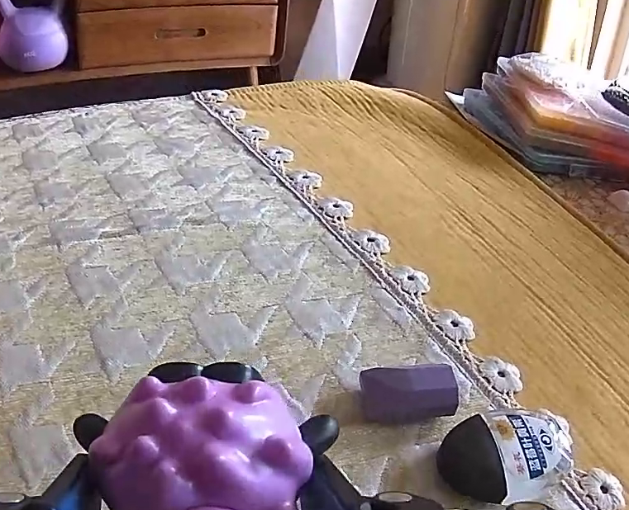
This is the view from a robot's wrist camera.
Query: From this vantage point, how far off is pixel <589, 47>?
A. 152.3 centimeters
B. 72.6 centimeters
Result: A. 152.3 centimeters
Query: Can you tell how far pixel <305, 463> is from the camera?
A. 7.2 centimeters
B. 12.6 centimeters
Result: B. 12.6 centimeters
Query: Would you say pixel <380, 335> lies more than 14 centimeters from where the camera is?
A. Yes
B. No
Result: A. Yes
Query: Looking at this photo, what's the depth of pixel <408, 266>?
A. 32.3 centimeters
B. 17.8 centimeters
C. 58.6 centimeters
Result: A. 32.3 centimeters
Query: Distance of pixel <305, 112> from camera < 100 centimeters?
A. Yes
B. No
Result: A. Yes
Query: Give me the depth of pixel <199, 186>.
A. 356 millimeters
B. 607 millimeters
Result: A. 356 millimeters
